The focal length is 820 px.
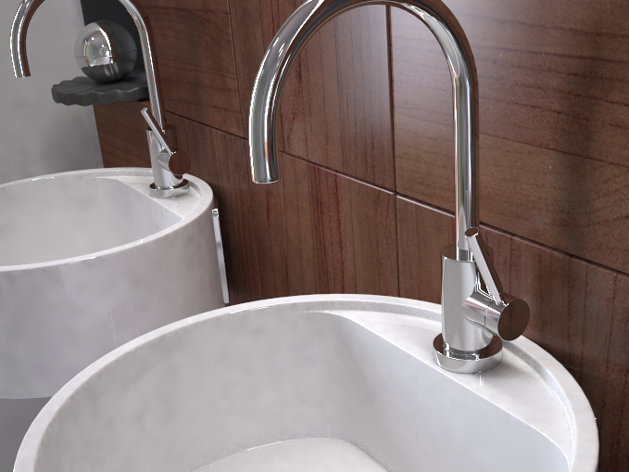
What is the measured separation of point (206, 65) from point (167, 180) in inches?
6.9

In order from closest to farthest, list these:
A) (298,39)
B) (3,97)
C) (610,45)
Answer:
(298,39), (610,45), (3,97)

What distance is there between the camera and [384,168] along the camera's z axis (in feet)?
2.63

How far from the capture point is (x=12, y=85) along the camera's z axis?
1.49 metres

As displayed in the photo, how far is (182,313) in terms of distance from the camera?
1.04 meters

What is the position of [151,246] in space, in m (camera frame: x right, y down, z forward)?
(-0.19, 0.01, 0.98)

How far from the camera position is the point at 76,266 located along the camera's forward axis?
0.93 metres

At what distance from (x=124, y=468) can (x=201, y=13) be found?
0.60m

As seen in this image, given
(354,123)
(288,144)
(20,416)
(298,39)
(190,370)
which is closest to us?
(298,39)

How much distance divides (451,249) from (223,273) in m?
0.53

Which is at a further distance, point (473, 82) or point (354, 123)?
point (354, 123)

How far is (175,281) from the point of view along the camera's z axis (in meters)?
1.02

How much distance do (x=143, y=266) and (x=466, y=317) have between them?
0.46m

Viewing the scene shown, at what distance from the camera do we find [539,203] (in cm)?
64

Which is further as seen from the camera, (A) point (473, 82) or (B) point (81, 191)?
(B) point (81, 191)

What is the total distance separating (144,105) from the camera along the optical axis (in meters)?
1.33

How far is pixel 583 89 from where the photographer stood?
57 cm

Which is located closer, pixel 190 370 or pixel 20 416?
pixel 190 370

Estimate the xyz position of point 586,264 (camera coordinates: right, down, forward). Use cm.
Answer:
(20, 2, 61)

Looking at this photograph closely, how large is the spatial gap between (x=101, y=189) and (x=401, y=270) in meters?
0.65

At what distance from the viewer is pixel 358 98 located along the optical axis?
31.9 inches

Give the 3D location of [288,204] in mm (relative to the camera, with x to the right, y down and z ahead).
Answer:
(-31, -38, 992)

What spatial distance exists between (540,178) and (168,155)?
63 cm
